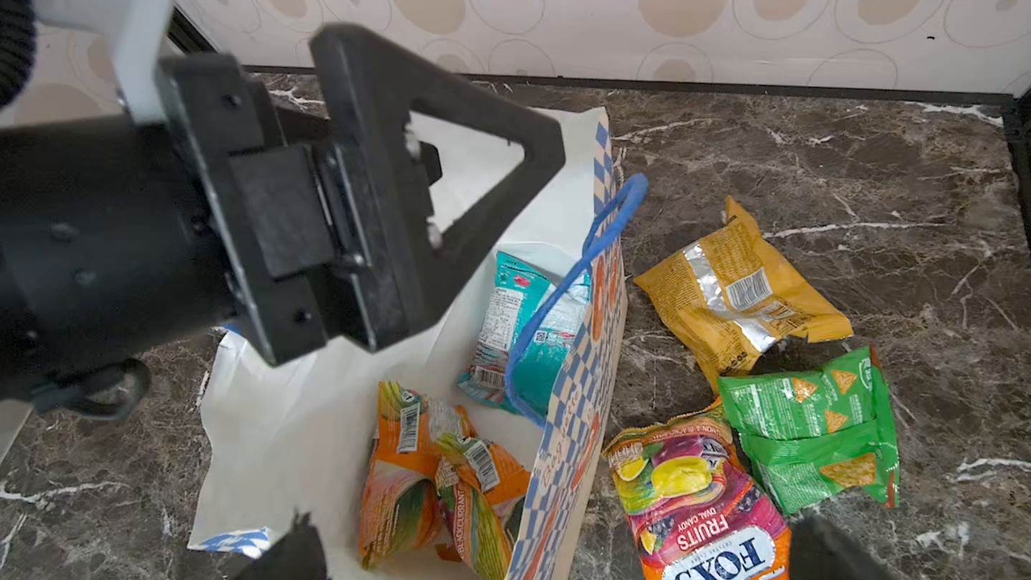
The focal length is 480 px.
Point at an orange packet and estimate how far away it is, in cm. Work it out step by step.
Location: (699, 525)
Endpoints: (634, 542), (771, 500)
Apparent size = √((771 − 634)² + (542 − 500)²) = 143 px
Physical size ≈ 12.0 cm
Distance = focal length × physical size / apparent size = 480 × 12.0 / 143 = 40.3 cm
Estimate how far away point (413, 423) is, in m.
0.388
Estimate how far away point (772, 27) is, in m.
0.585
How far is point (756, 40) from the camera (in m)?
0.604
